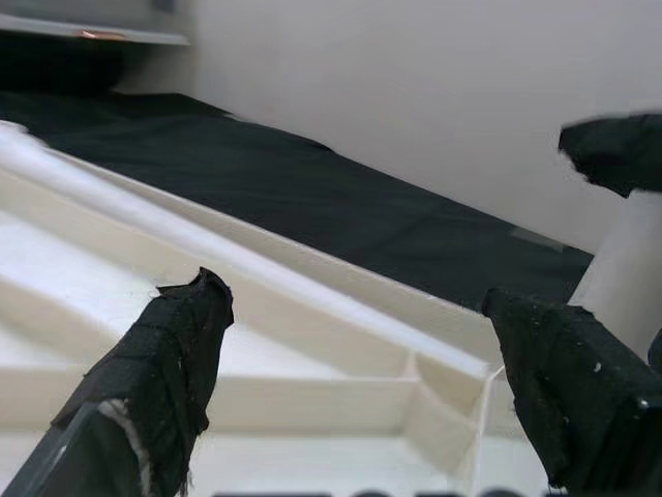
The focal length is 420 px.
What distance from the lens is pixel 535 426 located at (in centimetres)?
8.0

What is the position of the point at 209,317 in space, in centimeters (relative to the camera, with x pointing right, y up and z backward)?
(-2.7, -1.4, -8.7)

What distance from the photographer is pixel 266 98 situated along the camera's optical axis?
73.1 cm

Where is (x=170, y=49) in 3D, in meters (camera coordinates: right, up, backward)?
(-0.308, 0.373, -0.766)

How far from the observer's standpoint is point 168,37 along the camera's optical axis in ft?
2.379

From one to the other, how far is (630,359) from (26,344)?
0.738ft

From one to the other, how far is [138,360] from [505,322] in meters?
0.074

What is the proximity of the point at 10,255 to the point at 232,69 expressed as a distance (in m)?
0.603

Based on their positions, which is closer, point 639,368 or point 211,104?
point 639,368

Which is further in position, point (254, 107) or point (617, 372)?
point (254, 107)

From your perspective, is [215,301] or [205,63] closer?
[215,301]

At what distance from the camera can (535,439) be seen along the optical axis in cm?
7.9

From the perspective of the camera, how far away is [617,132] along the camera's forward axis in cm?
15.1

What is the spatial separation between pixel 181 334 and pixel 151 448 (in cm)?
1.8

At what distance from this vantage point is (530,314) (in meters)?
0.085

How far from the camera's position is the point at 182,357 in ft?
0.241

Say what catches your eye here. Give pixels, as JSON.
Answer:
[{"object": "leg", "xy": [626, 259]}]

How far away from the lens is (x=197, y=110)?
2.373 ft
